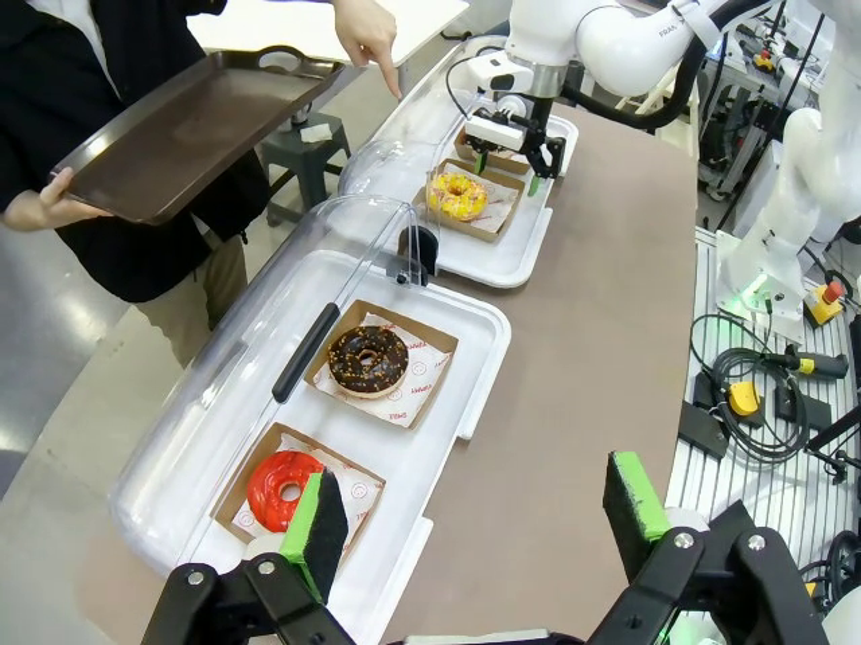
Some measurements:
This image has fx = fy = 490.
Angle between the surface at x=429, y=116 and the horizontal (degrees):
15
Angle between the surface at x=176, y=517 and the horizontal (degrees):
11
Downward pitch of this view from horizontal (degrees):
56
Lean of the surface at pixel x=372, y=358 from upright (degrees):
86
